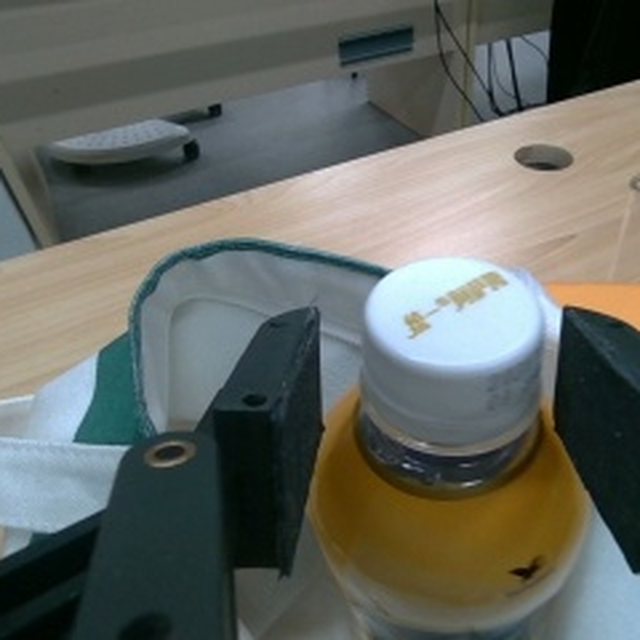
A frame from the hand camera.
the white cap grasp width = 24 mm
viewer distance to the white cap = 77 mm
